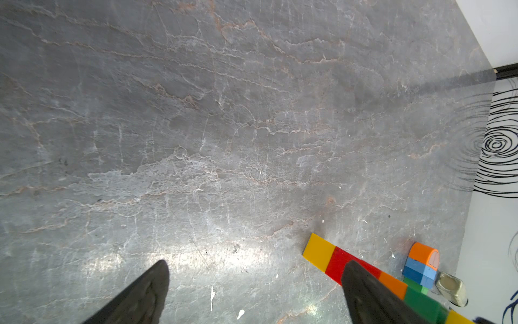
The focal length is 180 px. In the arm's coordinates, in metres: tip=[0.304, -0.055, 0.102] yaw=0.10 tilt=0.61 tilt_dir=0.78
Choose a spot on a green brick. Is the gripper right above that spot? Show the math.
Green brick: pixel (429, 305)
Going straight down, the gripper lands at: (211, 210)
Error right in the picture ≈ 0.119 m
Error up in the picture ≈ -0.046 m
Picture right, in the arm's axes = (cos(yaw), sin(yaw)) = (cos(0.10), sin(0.10)) = (0.995, 0.100)
Picture up, in the arm's axes = (-sin(yaw), cos(yaw)) = (-0.100, 0.995)
Move = error right × picture right + error up × picture up = 0.119 × (0.995, 0.100) + (-0.046) × (-0.100, 0.995) = (0.123, -0.034) m
New position = tip + move = (0.304, -0.055) + (0.123, -0.034) = (0.427, -0.089) m
Length of the move = √(0.123² + (-0.034)²) = 0.128 m
Lined up (within 0.02 m)? 0.128 ≥ 0.02, so no
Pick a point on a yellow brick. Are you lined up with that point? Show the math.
Yellow brick: pixel (319, 250)
Going straight down, the gripper lands at: (211, 210)
Error right in the picture ≈ 0.127 m
Error up in the picture ≈ -0.063 m
Picture right, in the arm's axes = (cos(yaw), sin(yaw)) = (cos(0.10), sin(0.10)) = (0.995, 0.100)
Picture up, in the arm's axes = (-sin(yaw), cos(yaw)) = (-0.100, 0.995)
Move = error right × picture right + error up × picture up = 0.127 × (0.995, 0.100) + (-0.063) × (-0.100, 0.995) = (0.133, -0.050) m
New position = tip + move = (0.304, -0.055) + (0.133, -0.050) = (0.437, -0.105) m
Length of the move = √(0.133² + (-0.050)²) = 0.142 m
Lined up (within 0.02 m)? 0.142 ≥ 0.02, so no
